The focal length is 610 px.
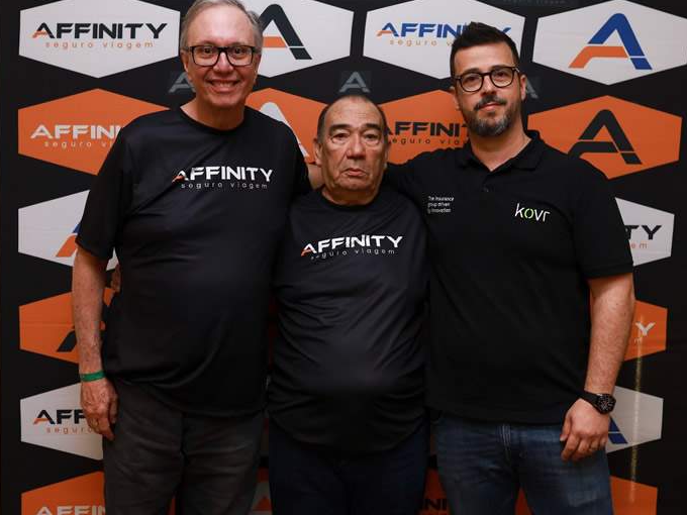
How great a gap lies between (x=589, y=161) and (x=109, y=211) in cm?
135

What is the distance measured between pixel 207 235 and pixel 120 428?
21.4 inches

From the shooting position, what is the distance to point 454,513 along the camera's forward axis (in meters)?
1.58

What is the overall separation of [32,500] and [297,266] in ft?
3.90

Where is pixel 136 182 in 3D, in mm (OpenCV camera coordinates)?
(-499, -182, 1483)

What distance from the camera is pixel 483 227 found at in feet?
4.80

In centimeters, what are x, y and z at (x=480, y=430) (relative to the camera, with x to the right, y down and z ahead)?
(34, 43, 150)

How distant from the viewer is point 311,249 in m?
1.53

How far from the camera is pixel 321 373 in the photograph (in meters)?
1.45

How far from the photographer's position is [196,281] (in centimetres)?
144

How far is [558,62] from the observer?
1.79 metres

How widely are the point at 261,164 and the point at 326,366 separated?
530 mm

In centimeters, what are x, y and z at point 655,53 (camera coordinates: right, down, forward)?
(93, -61, 177)

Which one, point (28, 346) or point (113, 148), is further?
point (28, 346)

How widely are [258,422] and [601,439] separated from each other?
0.86m

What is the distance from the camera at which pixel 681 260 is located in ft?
5.87

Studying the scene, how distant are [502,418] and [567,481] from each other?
215 millimetres

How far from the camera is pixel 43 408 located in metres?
1.92

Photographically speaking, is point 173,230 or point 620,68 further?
point 620,68

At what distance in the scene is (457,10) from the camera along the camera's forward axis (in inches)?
70.6
